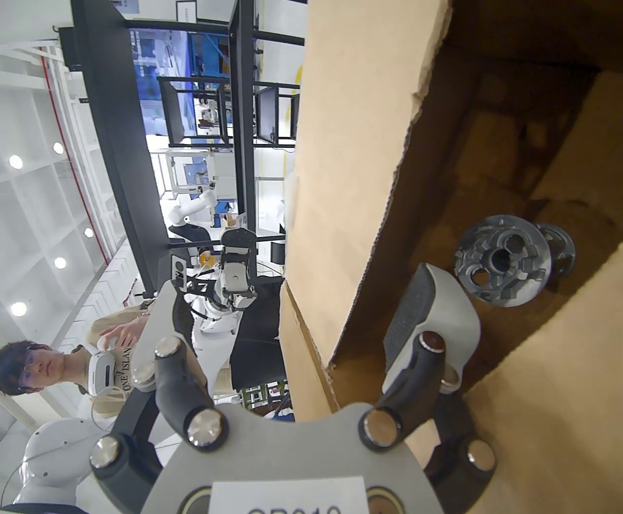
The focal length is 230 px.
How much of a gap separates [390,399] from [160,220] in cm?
90.9

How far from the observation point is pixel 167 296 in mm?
98

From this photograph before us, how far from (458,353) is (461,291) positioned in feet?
0.07

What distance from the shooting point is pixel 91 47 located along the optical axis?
1.360 feet

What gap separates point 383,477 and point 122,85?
847 mm

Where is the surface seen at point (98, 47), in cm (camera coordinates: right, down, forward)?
(-43.5, -42.1, 43.7)

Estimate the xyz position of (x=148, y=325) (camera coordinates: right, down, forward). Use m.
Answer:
(-0.060, 0.029, 0.088)

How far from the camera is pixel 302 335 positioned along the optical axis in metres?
0.22

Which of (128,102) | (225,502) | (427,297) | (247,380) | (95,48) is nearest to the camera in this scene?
(225,502)

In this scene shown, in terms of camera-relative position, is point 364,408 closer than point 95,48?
Yes

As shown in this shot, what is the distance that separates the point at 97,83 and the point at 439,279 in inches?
27.19

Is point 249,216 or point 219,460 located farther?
point 249,216

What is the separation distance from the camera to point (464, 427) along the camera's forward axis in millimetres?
68

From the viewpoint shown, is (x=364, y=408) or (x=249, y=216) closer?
(x=364, y=408)

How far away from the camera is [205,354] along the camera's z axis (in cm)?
51.2

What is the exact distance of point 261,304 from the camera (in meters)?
0.93

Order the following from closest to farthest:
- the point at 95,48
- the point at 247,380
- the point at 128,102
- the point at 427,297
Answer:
the point at 427,297 < the point at 95,48 < the point at 128,102 < the point at 247,380

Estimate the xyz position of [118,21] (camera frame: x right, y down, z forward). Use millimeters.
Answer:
(-473, -570, 521)

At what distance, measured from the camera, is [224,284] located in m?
0.39

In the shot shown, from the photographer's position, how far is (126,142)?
1.895 feet

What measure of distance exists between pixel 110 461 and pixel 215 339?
0.51 meters

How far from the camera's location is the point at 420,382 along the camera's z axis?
0.218ft

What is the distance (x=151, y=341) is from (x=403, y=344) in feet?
0.29
